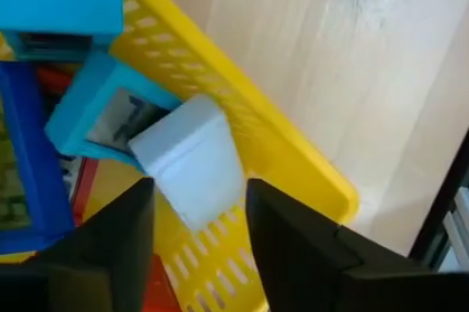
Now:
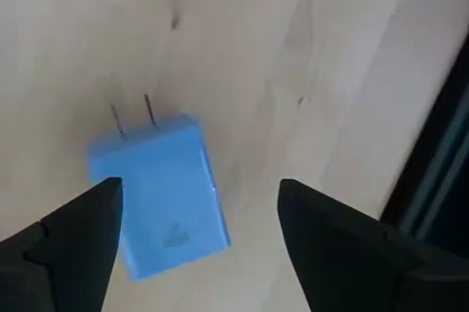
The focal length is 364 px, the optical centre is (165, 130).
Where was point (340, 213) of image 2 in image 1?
on the gripper
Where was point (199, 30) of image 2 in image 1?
out of view
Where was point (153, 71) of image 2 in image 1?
out of view
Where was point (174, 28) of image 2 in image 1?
out of view
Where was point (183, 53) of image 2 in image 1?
out of view
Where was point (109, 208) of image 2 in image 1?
on the gripper
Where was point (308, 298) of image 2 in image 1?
on the gripper
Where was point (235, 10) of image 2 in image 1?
out of view
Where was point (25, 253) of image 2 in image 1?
on the gripper
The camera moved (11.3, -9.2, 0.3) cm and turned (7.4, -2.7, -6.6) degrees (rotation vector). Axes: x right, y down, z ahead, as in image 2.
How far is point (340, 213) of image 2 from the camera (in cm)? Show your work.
Same point in image 1: it moves with the camera, so can't triangulate
Depth by eye ≈ 8.0 cm
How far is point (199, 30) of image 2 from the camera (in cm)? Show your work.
Same point in image 1: out of view, so can't triangulate
Depth by eye ≈ 16.2 cm
